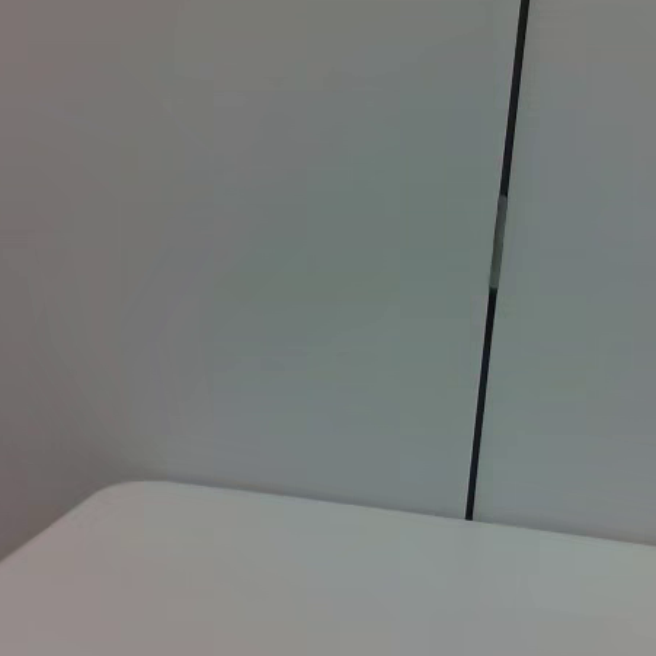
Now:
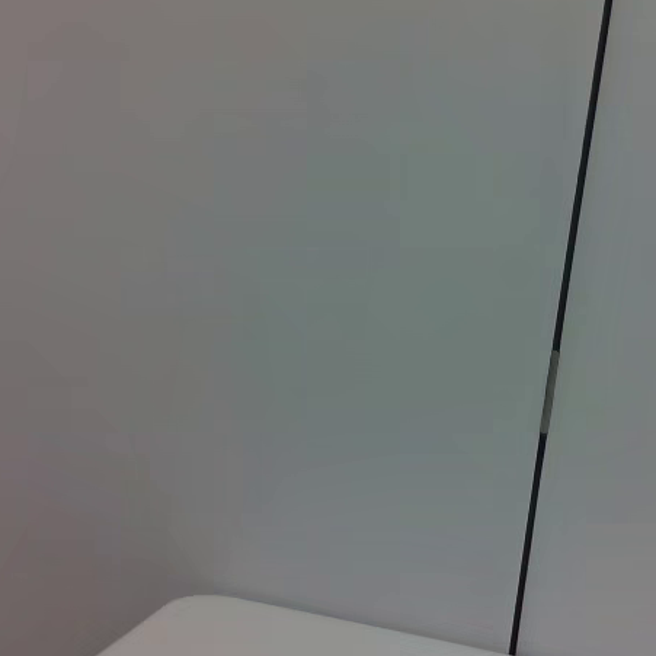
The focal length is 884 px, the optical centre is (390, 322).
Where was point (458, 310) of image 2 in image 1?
[393, 156]
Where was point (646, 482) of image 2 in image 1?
[605, 333]
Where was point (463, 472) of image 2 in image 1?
[408, 335]
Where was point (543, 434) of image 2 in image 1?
[493, 288]
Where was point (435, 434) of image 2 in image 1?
[375, 296]
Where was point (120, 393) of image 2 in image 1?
[21, 271]
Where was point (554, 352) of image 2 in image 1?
[502, 197]
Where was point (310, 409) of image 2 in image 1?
[236, 277]
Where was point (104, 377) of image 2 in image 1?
[1, 254]
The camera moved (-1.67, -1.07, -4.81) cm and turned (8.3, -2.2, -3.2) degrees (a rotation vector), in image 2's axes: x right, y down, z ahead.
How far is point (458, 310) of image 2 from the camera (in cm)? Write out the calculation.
Same point in image 1: (393, 156)
Lens distortion: small
Corrected for the turn = (393, 156) rotated by (-8.3, 2.2, 3.2) degrees = (432, 287)
Parallax in x = 432 - 458 = -26 px
Pixels from centre = 432 - 390 = 42 px
Depth = (focal length × move right - pixels from centre × move ahead) / parallax = (884 × (-1.67) - 42 × (-4.81)) / (-26) = (-1476.28 - (-202.02)) / (-26) = -1274.26 / (-26) = 49.0 cm
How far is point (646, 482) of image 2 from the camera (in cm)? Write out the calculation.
Same point in image 1: (605, 333)
Lens distortion: small
Corrected for the turn = (605, 333) rotated by (-8.3, 2.2, 3.2) degrees = (640, 476)
Parallax in x = 640 - 646 = -6 px, too small to triangulate
Depth by eye ≈ 47.4 cm
